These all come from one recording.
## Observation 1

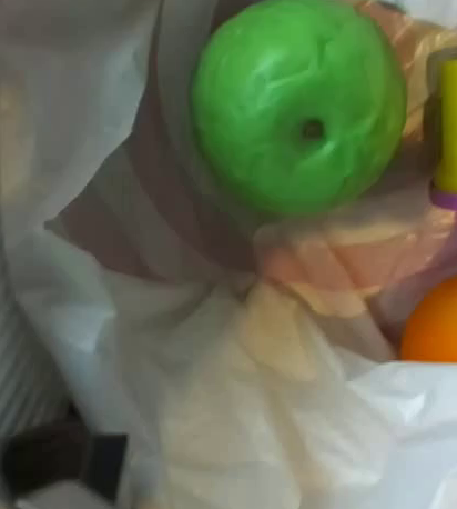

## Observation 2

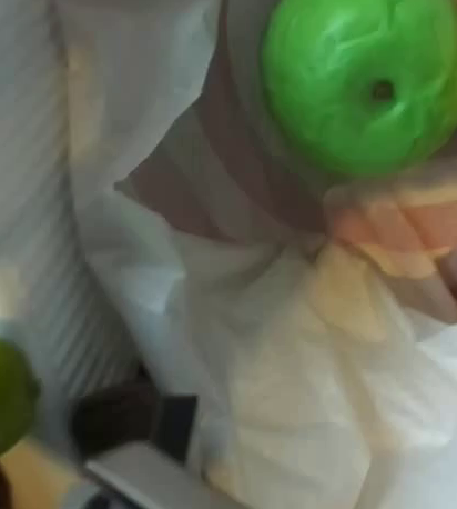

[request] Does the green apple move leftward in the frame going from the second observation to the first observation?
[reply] Yes
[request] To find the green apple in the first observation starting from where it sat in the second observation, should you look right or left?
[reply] Left
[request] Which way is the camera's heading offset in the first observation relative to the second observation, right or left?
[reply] Right
